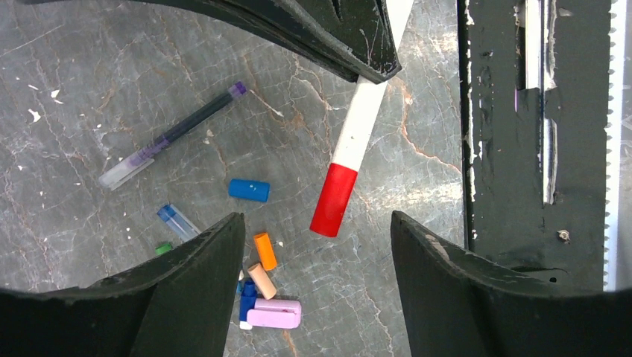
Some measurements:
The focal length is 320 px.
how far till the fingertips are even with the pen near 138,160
around 0.097 meters

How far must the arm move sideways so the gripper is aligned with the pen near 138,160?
0.145 meters left

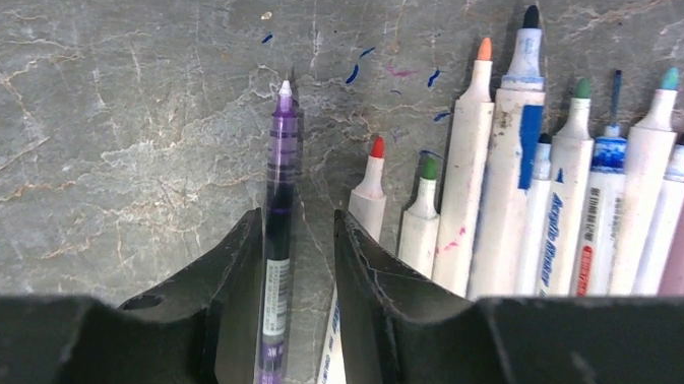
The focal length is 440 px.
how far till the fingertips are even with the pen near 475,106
around 0.023 meters

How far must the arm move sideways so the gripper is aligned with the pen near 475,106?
0.057 meters right

